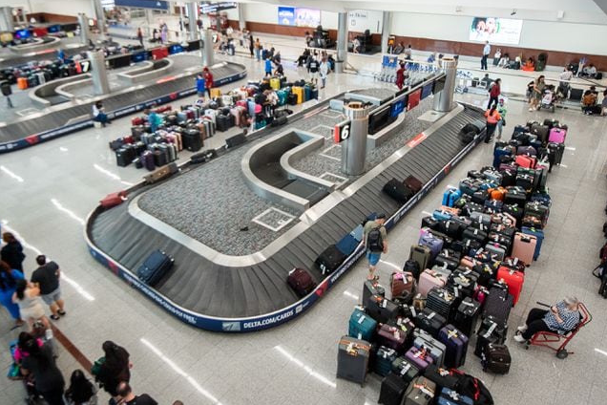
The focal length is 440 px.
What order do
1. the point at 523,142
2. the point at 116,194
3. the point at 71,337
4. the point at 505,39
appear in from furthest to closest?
1. the point at 505,39
2. the point at 523,142
3. the point at 116,194
4. the point at 71,337

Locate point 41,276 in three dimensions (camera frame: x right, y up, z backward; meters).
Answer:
(-4.53, -1.28, -7.38)

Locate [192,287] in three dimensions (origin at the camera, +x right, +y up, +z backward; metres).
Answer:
(-2.12, -1.61, -8.24)

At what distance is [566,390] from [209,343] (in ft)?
18.4

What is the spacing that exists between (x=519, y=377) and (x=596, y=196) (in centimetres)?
756

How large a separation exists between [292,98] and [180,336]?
47.2 feet

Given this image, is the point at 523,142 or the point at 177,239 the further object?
the point at 523,142

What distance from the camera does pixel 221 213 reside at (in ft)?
33.6

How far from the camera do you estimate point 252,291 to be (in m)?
7.99

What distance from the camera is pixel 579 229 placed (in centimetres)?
1060

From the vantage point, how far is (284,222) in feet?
32.6

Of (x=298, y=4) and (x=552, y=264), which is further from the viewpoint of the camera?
(x=298, y=4)

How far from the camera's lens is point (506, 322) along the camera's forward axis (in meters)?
7.25

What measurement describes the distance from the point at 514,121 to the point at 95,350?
17.2m

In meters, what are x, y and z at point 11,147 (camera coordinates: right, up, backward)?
(-10.25, 1.93, -14.97)

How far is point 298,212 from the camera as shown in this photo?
1027 centimetres

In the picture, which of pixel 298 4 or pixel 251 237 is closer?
pixel 251 237

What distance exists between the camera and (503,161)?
1254 centimetres

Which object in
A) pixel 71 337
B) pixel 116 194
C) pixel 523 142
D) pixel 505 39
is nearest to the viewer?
pixel 71 337

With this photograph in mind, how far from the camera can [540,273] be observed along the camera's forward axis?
9.13 metres

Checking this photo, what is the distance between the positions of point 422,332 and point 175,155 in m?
10.4

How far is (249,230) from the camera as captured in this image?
962 cm

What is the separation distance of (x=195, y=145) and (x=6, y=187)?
5795 millimetres
